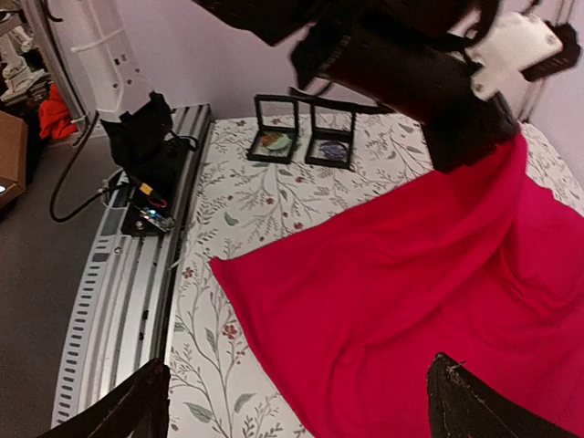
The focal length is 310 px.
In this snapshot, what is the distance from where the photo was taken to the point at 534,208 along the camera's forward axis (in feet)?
1.28

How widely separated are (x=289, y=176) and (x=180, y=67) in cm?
31.5

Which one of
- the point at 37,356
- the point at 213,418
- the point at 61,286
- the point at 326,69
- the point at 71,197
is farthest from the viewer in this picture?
the point at 71,197

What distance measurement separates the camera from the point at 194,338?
306 millimetres

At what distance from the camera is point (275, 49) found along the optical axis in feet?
1.65

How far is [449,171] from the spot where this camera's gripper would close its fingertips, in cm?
17.1

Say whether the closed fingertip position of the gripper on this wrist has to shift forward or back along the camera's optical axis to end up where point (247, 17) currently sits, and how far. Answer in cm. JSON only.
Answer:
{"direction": "forward", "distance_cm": 4.6}

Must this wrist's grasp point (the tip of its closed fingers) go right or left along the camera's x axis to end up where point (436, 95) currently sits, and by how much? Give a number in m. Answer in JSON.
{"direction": "right", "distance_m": 0.085}

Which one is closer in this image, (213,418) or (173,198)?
(213,418)

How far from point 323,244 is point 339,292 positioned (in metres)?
0.07

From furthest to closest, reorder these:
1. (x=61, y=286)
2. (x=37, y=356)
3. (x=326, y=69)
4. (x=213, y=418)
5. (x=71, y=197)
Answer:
1. (x=71, y=197)
2. (x=61, y=286)
3. (x=37, y=356)
4. (x=213, y=418)
5. (x=326, y=69)

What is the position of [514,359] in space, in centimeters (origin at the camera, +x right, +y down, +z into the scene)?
(24.7, 15.9, 26.3)

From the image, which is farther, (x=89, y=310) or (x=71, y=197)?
(x=71, y=197)

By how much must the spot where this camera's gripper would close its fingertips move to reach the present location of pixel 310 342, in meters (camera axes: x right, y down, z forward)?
(0.016, 0.074, 0.205)

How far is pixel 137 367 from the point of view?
28.2 cm

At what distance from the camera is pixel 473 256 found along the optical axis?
0.28 metres

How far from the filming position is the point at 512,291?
308mm

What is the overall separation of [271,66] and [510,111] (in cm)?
45.8

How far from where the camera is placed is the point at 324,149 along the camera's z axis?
0.46m

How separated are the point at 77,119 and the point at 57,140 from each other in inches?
3.36

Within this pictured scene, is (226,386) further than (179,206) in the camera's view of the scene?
No

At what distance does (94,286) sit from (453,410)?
0.41 metres

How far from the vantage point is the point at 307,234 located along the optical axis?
14.88 inches

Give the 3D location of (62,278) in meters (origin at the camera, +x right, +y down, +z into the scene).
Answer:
(-0.327, 0.087, 0.350)

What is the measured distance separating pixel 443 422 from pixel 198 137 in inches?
20.85

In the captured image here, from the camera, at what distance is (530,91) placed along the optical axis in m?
0.53

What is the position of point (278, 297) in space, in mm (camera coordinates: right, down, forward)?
(-16, 86, 330)
